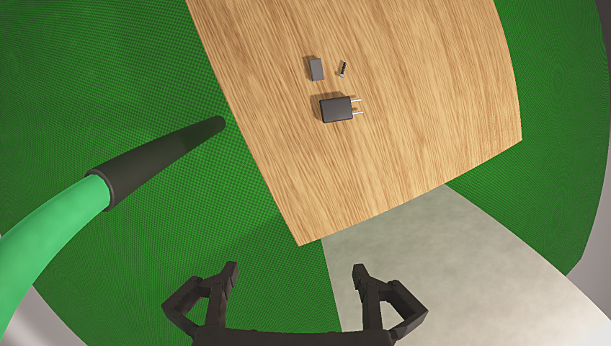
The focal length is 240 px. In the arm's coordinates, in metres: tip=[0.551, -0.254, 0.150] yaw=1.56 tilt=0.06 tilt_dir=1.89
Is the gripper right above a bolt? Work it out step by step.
Bolt: pixel (342, 71)
Spot straight below the gripper: (289, 165)
Error right in the picture ≈ 0.073 m
Error up in the picture ≈ 0.146 m
Picture right, in the arm's axes = (cos(yaw), sin(yaw)) = (cos(1.56), sin(1.56)) = (0.011, 1.000)
Picture up, in the arm's axes = (-sin(yaw), cos(yaw)) = (-1.000, 0.011)
Move = error right · picture right + error up · picture up = 0.073 · (0.011, 1.000) + 0.146 · (-1.000, 0.011) = (-0.145, 0.075) m
Target = tip + move = (0.551, -0.254) + (-0.145, 0.075) = (0.406, -0.179) m
Distance to move = √((-0.145)² + 0.075²) = 0.163 m
Lined up (within 0.02 m)? 0.163 ≥ 0.02, so no
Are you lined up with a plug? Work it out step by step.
Plug: pixel (337, 109)
Spot straight below the gripper: (289, 165)
Error right in the picture ≈ 0.066 m
Error up in the picture ≈ 0.090 m
Picture right, in the arm's axes = (cos(yaw), sin(yaw)) = (cos(1.56), sin(1.56)) = (0.011, 1.000)
Picture up, in the arm's axes = (-sin(yaw), cos(yaw)) = (-1.000, 0.011)
Move = error right · picture right + error up · picture up = 0.066 · (0.011, 1.000) + 0.090 · (-1.000, 0.011) = (-0.089, 0.067) m
Target = tip + move = (0.551, -0.254) + (-0.089, 0.067) = (0.462, -0.187) m
Distance to move = √((-0.089)² + 0.067²) = 0.111 m
Lined up (within 0.02 m)? 0.111 ≥ 0.02, so no
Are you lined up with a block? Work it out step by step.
Block: pixel (316, 69)
Spot straight below the gripper: (289, 165)
Error right in the picture ≈ 0.035 m
Error up in the picture ≈ 0.145 m
Picture right, in the arm's axes = (cos(yaw), sin(yaw)) = (cos(1.56), sin(1.56)) = (0.011, 1.000)
Picture up, in the arm's axes = (-sin(yaw), cos(yaw)) = (-1.000, 0.011)
Move = error right · picture right + error up · picture up = 0.035 · (0.011, 1.000) + 0.145 · (-1.000, 0.011) = (-0.145, 0.037) m
Target = tip + move = (0.551, -0.254) + (-0.145, 0.037) = (0.406, -0.217) m
Distance to move = √((-0.145)² + 0.037²) = 0.150 m
Lined up (within 0.02 m)? 0.150 ≥ 0.02, so no
